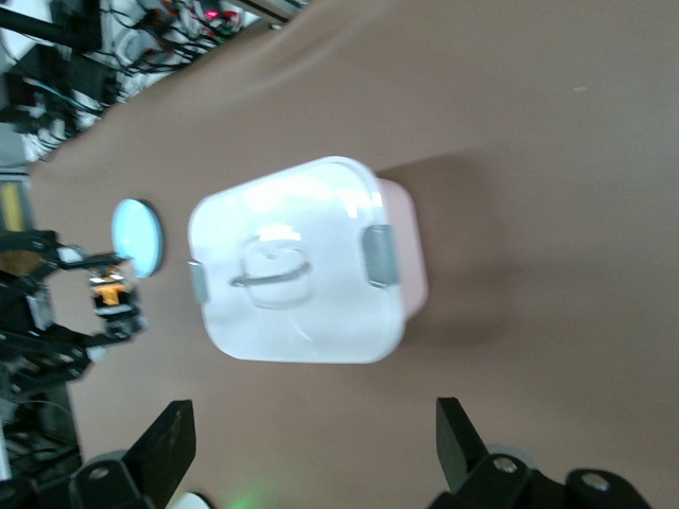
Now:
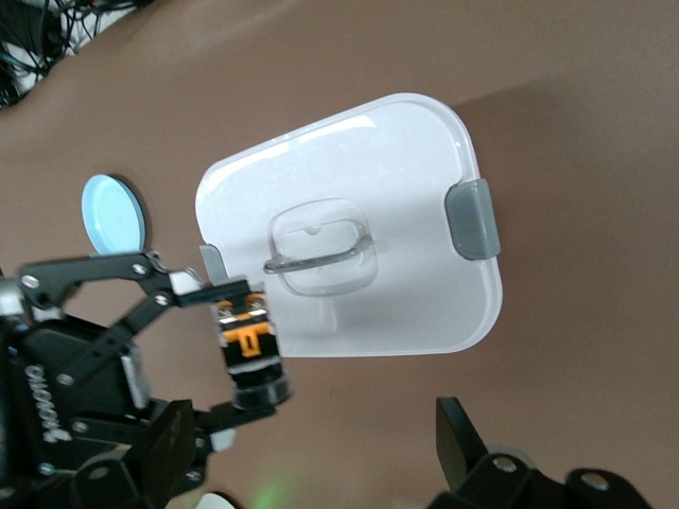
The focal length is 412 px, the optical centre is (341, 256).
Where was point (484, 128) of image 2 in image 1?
[421, 185]
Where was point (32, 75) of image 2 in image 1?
[91, 116]
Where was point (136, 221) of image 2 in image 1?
[154, 239]
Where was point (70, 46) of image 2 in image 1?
[122, 95]
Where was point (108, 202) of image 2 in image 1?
[135, 221]
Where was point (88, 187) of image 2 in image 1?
[121, 208]
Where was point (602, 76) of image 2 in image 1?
[506, 152]
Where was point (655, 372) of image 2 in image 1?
[550, 402]
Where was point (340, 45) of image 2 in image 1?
[318, 111]
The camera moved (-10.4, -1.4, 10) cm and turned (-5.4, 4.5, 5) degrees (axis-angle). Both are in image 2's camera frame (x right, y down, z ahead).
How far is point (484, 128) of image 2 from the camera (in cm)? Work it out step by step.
Same point in image 1: (421, 185)
Lens distortion: small
Corrected for the turn = (421, 185) rotated by (5.4, -4.5, -5) degrees = (381, 140)
Parallax in x = 381 − 484 = -103 px
Pixels from centre = 381 − 341 = 40 px
Depth = (focal length × move right − pixels from centre × move ahead) / parallax = (412 × (-10.4) − 40 × 10) / (-103) = (-4284.8 − 400) / (-103) = -4684.8 / (-103) = 45.5 cm
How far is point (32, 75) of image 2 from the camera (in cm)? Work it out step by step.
Same point in image 1: (91, 116)
Lens distortion: small
Corrected for the turn = (91, 116) rotated by (5.4, -4.5, -5) degrees = (20, 88)
Parallax in y = 88 − 75 = 13 px
Pixels from centre = 88 − 256 = -168 px
Depth = (focal length × move down − pixels from centre × move ahead) / parallax = (412 × (-1.4) − (-168) × 10) / 13 = (-576.8 − (-1680)) / 13 = 1103.2 / 13 = 84.9 cm
